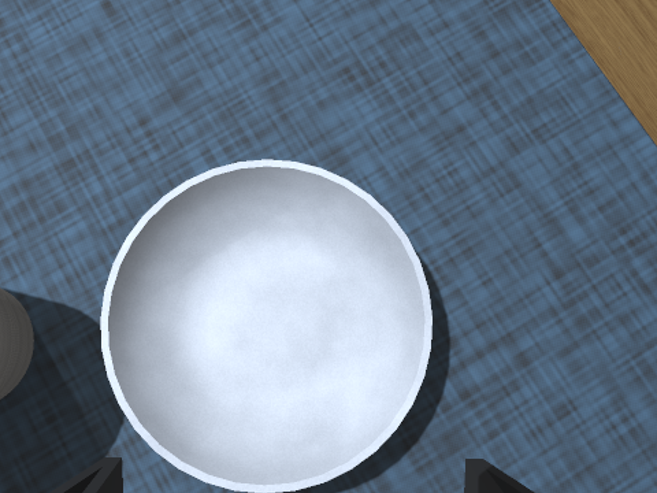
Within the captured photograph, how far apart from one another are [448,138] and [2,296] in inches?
8.35

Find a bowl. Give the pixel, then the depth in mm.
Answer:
(266, 326), 265 mm

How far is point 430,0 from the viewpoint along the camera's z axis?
11.86 inches

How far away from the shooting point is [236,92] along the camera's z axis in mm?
289

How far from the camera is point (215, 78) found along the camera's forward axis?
29.0cm

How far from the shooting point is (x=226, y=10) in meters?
0.30

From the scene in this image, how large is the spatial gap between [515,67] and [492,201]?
0.224 feet

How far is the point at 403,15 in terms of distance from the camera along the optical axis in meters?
0.30

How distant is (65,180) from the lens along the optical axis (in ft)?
0.91

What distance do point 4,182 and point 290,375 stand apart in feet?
0.54

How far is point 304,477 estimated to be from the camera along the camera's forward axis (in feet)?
0.74

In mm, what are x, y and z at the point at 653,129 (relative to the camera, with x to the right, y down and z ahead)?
(548, -197, 1046)

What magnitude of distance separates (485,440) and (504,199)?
110 mm

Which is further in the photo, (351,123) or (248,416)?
(351,123)

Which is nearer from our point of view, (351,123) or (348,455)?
(348,455)

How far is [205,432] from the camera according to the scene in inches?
9.56

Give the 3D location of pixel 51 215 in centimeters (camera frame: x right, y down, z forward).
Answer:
(-13.1, -1.4, 27.4)

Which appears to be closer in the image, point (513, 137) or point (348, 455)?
point (348, 455)
